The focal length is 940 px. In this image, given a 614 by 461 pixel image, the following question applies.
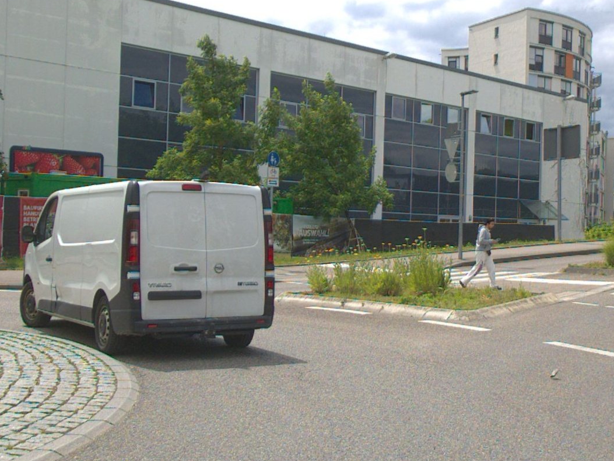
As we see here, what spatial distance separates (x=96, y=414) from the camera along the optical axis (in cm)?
728

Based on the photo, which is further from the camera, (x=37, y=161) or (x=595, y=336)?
(x=37, y=161)

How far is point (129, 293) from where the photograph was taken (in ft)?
33.6

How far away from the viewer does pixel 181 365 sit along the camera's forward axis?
10.0 metres

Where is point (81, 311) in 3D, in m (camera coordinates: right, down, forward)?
(-2.78, 0.96, 11.82)

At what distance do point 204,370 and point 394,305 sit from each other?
697 centimetres

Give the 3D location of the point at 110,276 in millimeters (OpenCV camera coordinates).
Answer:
(-2204, 492, 10725)

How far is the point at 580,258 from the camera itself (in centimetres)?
2989

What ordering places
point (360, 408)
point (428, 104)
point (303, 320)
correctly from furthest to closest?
point (428, 104) → point (303, 320) → point (360, 408)

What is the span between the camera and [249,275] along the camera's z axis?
421 inches

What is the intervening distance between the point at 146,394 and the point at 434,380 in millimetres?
2840

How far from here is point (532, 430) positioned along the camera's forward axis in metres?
7.10

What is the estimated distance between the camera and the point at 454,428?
23.4 ft

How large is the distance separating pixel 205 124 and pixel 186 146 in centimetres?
212

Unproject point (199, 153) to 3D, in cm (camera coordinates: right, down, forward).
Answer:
(-376, -256, 3301)

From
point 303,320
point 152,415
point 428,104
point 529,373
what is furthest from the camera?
point 428,104

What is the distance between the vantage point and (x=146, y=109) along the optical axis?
1539 inches

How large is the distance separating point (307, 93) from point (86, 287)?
2811 centimetres

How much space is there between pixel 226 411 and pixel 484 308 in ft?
28.5

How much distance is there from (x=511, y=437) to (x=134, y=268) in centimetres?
475

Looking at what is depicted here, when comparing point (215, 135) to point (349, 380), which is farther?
point (215, 135)

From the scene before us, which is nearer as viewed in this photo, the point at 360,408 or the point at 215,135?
the point at 360,408

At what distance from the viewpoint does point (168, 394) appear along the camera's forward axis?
27.8 ft
